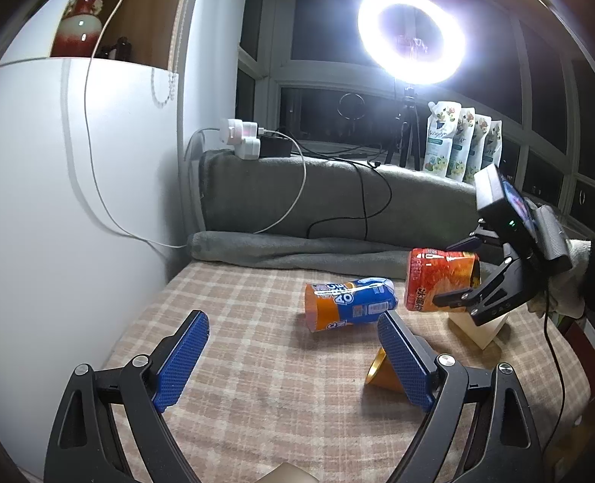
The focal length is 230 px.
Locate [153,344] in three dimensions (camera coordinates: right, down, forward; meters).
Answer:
(-0.194, 0.138, 0.249)

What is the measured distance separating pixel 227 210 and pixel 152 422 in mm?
454

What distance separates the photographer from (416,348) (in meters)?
0.076

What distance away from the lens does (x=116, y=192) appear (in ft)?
0.902

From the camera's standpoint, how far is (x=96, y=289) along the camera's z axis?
0.793 feet

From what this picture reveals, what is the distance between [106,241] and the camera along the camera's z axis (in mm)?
264

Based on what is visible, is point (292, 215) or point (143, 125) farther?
point (292, 215)

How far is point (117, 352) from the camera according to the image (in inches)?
8.71

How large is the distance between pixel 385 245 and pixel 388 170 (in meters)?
0.149

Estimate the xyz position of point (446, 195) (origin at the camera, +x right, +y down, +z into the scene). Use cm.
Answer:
(30.0, -9.4, 39.5)

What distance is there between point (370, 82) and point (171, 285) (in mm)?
1194

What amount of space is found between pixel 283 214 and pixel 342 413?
35.8 centimetres

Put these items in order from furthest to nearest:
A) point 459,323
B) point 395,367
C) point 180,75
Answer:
point 180,75 → point 459,323 → point 395,367

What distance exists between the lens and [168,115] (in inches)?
14.16

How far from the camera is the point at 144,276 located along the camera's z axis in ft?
1.199

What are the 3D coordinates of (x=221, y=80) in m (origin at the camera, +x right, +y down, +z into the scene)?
(-0.211, -0.457, 0.519)

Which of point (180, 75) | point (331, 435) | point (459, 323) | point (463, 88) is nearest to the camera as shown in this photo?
point (331, 435)

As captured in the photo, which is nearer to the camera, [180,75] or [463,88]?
[180,75]

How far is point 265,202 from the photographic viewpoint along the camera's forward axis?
0.452m

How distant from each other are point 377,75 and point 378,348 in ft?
3.925

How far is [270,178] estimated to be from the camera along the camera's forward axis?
1.411 feet

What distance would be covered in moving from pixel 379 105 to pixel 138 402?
4.294 feet

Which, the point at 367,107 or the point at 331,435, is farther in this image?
the point at 367,107
